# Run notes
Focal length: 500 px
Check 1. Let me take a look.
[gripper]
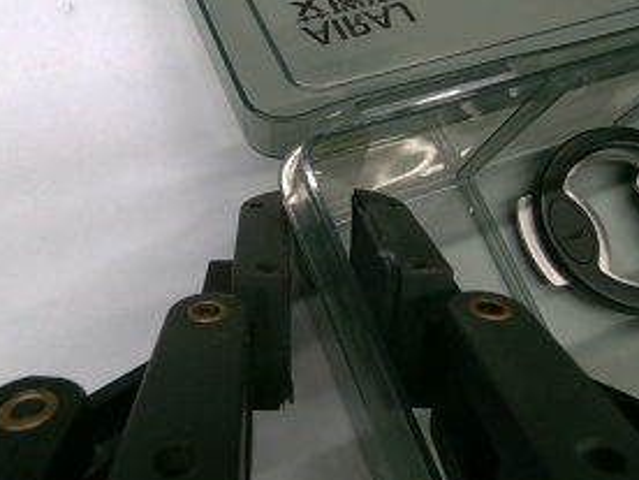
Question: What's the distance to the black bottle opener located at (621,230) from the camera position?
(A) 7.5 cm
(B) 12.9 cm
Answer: B

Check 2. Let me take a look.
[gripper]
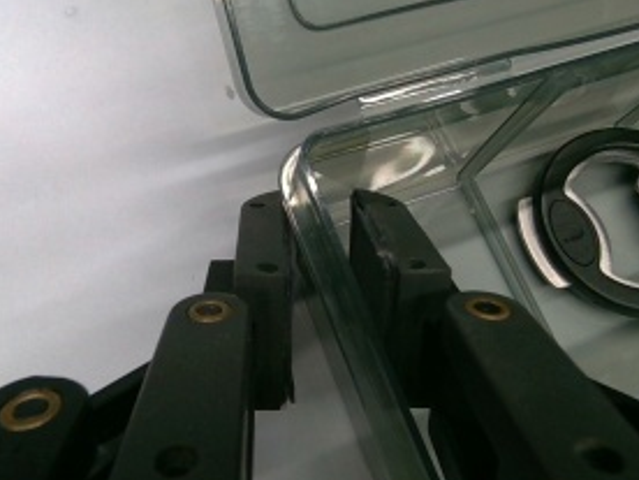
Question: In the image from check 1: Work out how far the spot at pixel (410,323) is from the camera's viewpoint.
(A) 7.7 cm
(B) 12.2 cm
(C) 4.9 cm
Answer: A

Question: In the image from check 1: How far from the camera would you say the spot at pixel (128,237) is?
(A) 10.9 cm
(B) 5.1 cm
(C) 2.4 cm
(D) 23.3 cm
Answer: A

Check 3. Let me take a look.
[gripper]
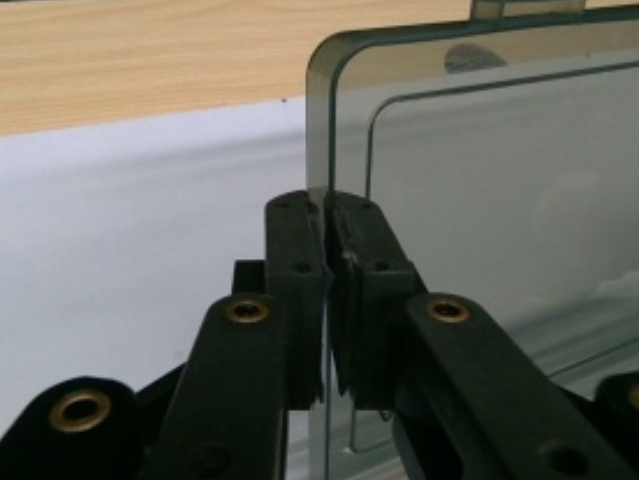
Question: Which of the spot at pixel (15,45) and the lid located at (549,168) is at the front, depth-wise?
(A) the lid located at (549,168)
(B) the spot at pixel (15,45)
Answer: A

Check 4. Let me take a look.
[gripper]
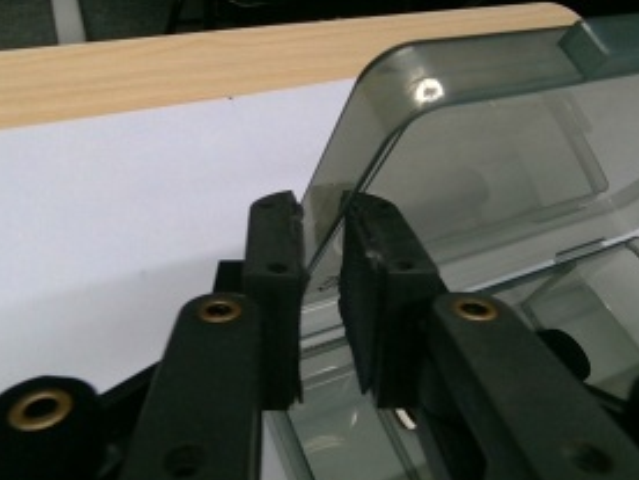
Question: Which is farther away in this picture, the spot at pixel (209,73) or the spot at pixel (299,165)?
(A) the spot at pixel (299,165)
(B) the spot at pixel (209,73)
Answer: B

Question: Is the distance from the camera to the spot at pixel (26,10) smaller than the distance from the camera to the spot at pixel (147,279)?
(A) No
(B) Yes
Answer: A

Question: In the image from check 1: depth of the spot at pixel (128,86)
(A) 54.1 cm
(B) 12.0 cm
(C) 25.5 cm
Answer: B

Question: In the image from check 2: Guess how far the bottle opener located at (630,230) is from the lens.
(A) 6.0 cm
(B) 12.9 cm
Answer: B

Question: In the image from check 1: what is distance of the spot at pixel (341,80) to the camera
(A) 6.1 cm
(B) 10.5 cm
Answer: B

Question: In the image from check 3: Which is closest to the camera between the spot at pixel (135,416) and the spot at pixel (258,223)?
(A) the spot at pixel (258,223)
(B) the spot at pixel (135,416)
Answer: B

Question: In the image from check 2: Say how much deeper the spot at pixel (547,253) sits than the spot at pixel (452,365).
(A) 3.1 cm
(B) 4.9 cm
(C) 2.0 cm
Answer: B

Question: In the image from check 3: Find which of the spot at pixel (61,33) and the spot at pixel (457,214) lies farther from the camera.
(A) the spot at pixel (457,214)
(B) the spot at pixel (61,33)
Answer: B

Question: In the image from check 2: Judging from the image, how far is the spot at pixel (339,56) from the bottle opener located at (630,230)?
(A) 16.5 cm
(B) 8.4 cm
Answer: B

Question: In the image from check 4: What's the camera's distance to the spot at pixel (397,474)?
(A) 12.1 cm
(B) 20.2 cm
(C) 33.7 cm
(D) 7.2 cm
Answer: B

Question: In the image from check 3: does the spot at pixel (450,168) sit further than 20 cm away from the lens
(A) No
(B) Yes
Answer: A

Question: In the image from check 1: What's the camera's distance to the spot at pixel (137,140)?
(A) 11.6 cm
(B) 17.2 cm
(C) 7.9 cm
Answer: A

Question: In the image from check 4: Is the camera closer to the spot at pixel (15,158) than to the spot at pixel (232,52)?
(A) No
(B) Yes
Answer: B

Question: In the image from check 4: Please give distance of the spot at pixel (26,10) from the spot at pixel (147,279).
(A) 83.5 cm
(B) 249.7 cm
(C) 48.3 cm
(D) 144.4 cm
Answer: D

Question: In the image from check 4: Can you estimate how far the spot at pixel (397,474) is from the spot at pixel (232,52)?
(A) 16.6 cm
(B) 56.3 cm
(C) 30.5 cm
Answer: C

